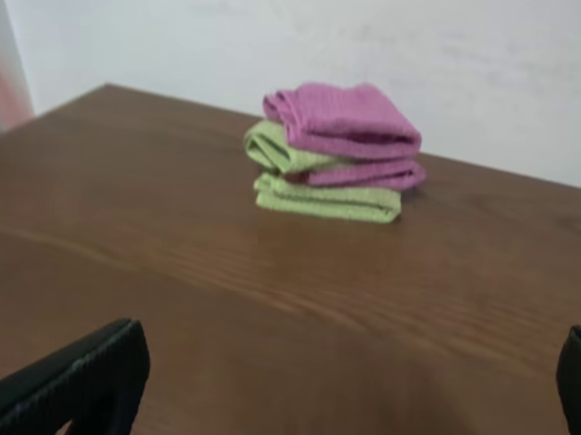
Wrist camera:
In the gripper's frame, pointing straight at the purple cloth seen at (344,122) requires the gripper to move down.
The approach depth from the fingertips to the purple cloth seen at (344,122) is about 14.6 inches.
